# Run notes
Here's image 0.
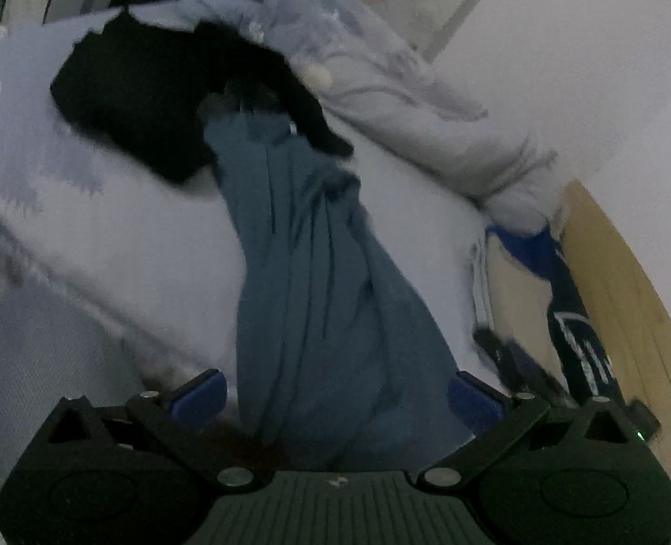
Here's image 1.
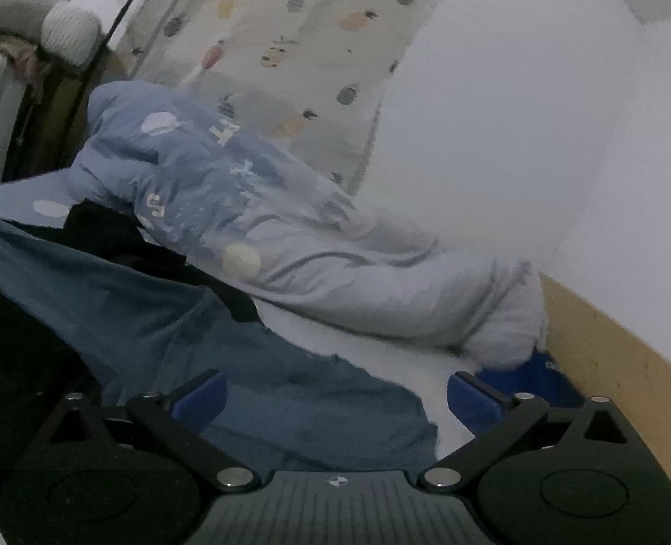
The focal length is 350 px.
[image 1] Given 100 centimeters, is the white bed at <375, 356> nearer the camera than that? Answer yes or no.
Yes.
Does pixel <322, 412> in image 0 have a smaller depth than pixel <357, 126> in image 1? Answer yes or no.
Yes.
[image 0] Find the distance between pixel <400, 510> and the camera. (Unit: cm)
4.9
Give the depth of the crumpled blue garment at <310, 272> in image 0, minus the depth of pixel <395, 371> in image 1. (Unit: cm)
-27.7
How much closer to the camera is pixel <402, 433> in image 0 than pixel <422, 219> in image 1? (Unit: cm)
93.2
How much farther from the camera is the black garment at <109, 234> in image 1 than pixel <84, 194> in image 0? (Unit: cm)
7.5
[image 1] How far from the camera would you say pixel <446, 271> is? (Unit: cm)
83.9
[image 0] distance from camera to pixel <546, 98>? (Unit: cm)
117.5
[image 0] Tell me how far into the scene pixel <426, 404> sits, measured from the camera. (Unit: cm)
41.0
